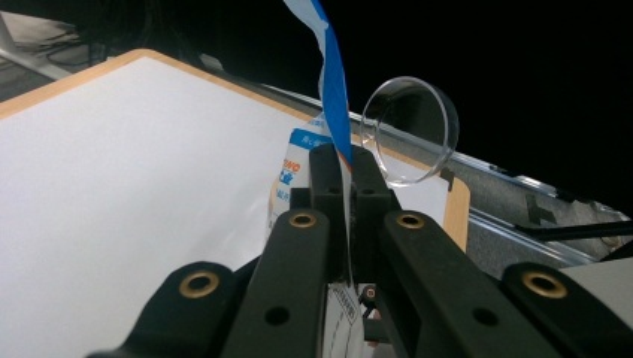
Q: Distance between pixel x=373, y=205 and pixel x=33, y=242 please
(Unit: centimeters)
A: 32.1 cm
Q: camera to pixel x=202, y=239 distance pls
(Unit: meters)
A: 0.309 m
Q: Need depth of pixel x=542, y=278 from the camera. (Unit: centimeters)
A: 6.2 cm
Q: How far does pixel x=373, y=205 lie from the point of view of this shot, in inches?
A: 3.4 in
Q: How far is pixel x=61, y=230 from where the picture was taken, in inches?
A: 11.3 in
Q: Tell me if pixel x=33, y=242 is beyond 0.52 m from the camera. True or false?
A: false
